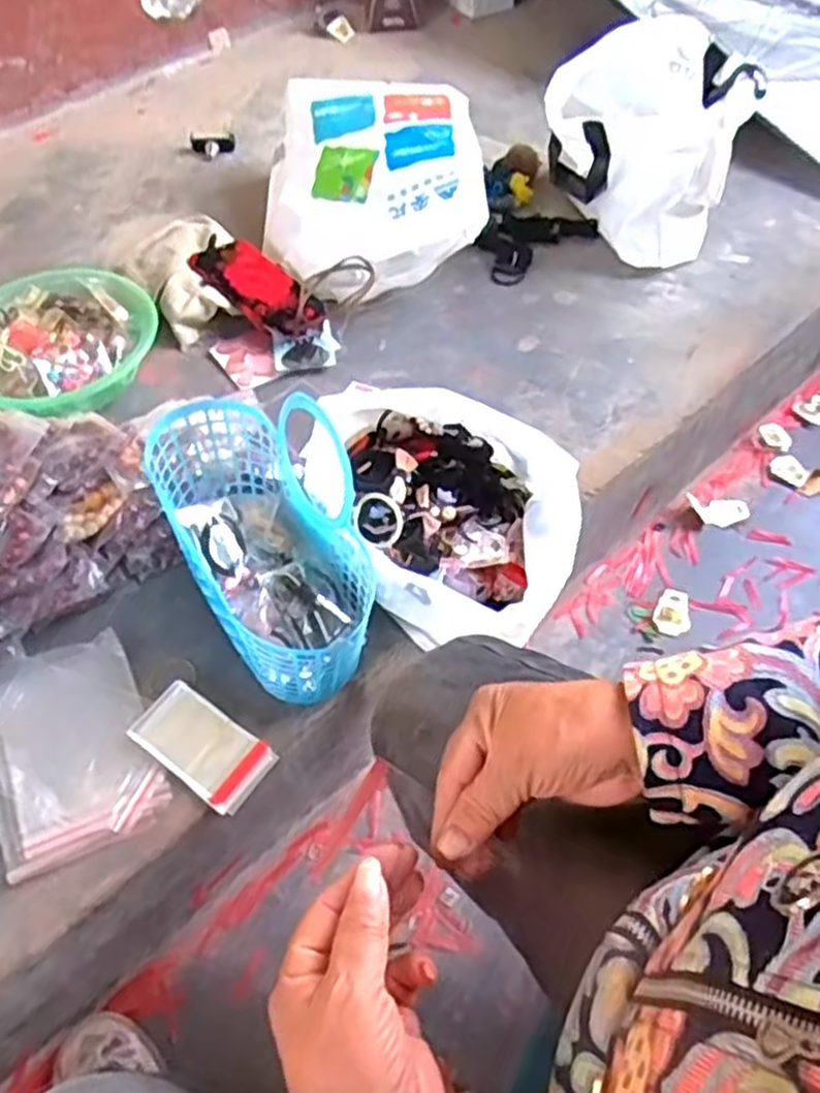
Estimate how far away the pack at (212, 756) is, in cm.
71.2
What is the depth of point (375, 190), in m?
1.021
